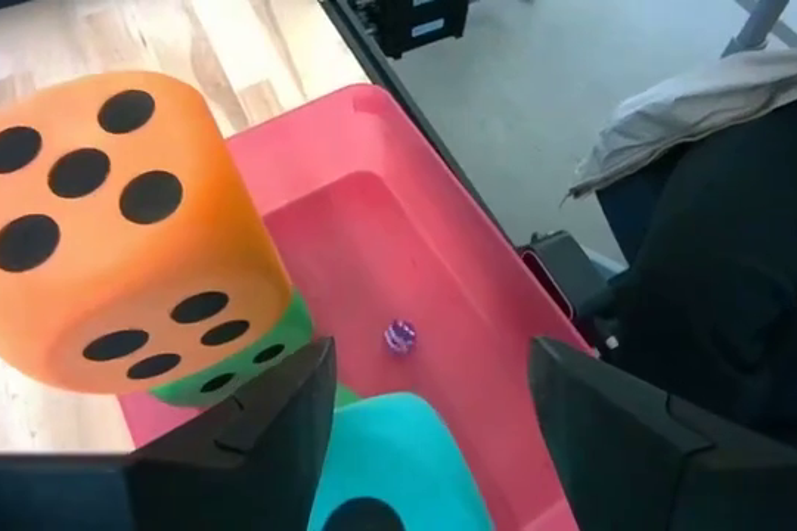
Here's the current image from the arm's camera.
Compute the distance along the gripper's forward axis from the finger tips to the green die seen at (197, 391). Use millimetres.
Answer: About 92 mm, forward only.
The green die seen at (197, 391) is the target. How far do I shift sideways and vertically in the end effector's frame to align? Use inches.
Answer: The in-plane displacement from the gripper axis to the green die seen at (197, 391) amounts to 4.0 in to the left and 2.9 in down.
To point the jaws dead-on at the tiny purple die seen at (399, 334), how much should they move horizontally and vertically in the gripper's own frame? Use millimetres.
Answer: Move the gripper 7 mm to the left and 74 mm down.
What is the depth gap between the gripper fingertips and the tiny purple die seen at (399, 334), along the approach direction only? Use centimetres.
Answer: The tiny purple die seen at (399, 334): 15.1 cm.
